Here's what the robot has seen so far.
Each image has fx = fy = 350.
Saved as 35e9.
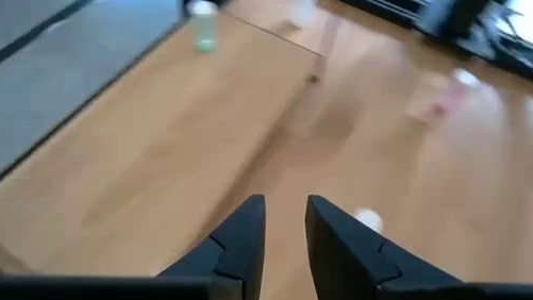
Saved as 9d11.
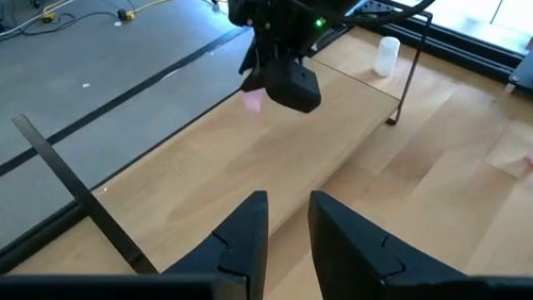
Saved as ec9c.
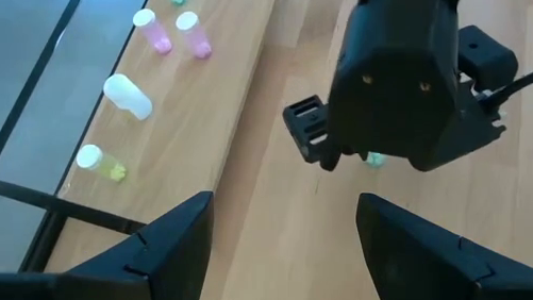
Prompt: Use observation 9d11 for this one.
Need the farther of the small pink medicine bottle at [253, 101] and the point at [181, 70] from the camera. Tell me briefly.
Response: The point at [181, 70] is further away.

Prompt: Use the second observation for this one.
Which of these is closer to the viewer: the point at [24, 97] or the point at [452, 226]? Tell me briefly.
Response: Pretty sure it's the point at [452, 226].

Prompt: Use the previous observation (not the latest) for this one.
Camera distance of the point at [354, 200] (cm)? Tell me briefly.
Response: Its depth is about 45.4 centimeters.

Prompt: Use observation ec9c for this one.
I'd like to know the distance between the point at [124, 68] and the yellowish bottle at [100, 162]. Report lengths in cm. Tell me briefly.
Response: It's about 16.2 centimeters.

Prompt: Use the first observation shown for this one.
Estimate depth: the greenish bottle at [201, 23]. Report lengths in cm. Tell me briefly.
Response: I'd say 43.3 centimeters.

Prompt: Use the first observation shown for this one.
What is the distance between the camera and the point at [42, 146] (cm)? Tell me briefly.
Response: Close to 36.4 centimeters.

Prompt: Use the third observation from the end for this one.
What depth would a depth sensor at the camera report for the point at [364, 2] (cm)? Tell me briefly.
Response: It's about 62.6 centimeters away.

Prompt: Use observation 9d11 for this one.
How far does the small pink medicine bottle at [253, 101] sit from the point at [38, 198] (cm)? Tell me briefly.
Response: Straight line: 147.3 centimeters.

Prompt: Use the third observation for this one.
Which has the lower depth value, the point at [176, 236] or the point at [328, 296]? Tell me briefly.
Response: The point at [176, 236], it seems.

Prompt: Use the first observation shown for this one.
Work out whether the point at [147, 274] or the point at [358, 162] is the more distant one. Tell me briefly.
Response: Farther: the point at [358, 162]

